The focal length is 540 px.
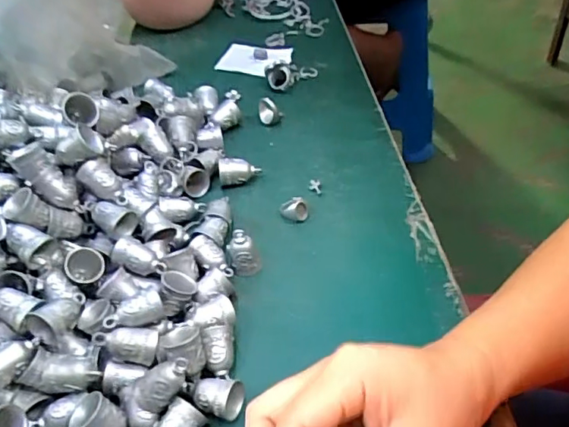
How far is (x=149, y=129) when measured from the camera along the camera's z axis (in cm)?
47.5

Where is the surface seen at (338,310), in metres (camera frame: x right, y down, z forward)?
(0.039, 0.070, 0.384)

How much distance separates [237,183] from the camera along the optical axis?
0.48 meters

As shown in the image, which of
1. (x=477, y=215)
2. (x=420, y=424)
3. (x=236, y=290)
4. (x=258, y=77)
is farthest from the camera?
(x=477, y=215)

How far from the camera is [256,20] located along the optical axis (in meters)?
0.68

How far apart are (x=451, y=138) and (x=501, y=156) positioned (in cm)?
14.8

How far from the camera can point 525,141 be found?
4.973ft

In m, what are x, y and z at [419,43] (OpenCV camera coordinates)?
(0.327, -0.408, 1.333)

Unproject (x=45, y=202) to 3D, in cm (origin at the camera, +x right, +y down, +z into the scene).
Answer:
(-16.8, -0.7, 38.7)

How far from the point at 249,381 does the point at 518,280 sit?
0.588ft

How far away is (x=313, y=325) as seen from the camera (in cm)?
37.8

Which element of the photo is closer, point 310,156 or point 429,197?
point 310,156

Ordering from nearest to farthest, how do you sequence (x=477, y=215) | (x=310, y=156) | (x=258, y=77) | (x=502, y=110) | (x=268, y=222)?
1. (x=268, y=222)
2. (x=310, y=156)
3. (x=258, y=77)
4. (x=477, y=215)
5. (x=502, y=110)

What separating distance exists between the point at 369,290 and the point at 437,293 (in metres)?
0.05

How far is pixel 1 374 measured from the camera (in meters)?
0.32

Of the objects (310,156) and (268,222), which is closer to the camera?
(268,222)

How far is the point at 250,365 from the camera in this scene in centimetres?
35.6

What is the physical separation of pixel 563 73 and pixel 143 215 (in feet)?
5.33

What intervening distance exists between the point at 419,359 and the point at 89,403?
0.20m

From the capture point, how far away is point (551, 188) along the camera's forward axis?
145.0 cm

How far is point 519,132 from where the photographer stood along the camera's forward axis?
153.5cm

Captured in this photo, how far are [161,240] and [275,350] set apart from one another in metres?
0.12

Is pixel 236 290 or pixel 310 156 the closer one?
pixel 236 290
